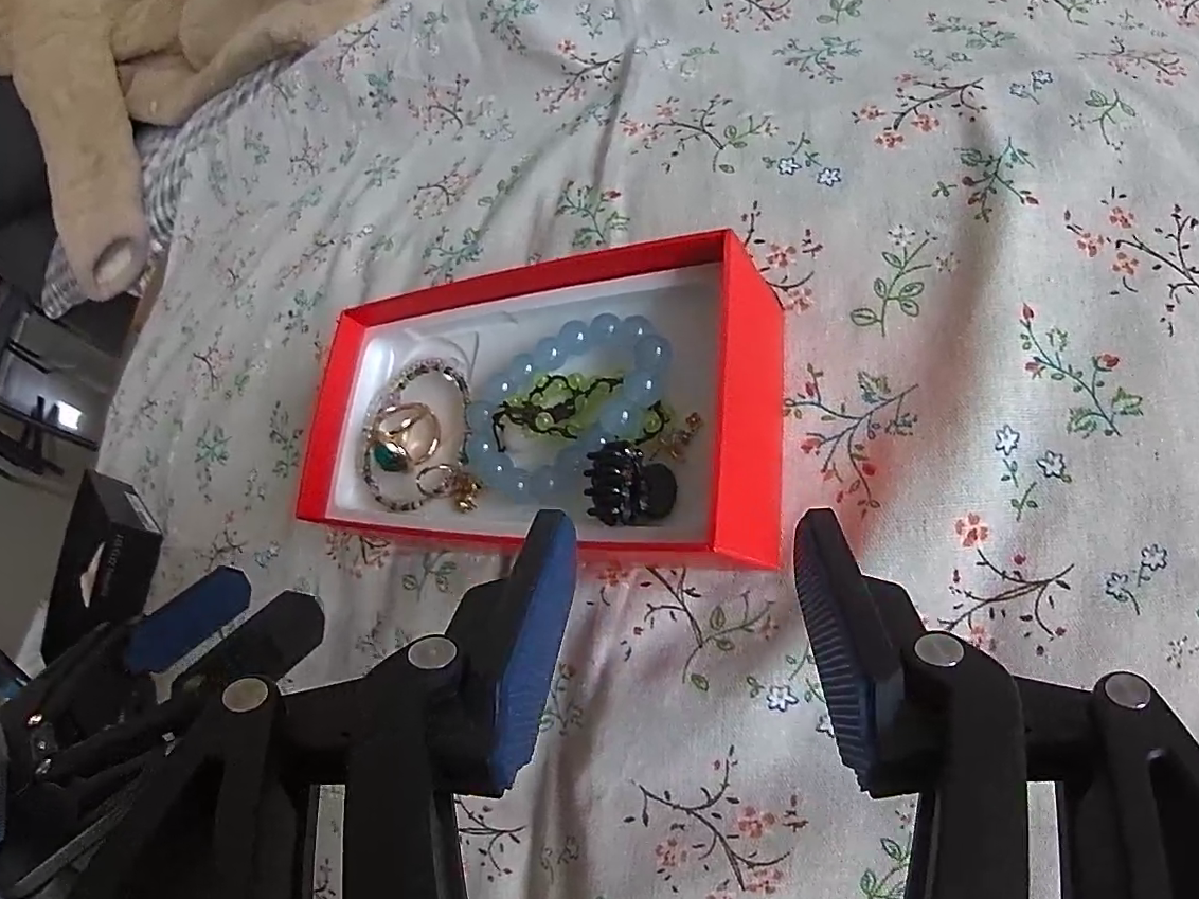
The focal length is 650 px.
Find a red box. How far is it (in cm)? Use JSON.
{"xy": [740, 438], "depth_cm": 17.8}
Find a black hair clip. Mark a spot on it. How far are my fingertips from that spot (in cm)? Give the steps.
Where the fingertips would meet: pixel (695, 543), depth ≈ 12.9 cm
Black hair clip: pixel (634, 490), depth ≈ 18.0 cm
Forward = object depth - fingertip depth = 18.0 - 12.9 = 5.1 cm
Right of the fingertips ≈ -1.7 cm
Down from the fingertips ≈ -0.1 cm
Distance = √(forward² + right² + down²) = √(5.1² + (-1.7)² + (-0.1)²) = 5.4 cm
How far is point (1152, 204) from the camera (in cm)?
19.9
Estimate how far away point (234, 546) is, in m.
0.294
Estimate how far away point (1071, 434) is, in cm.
18.4
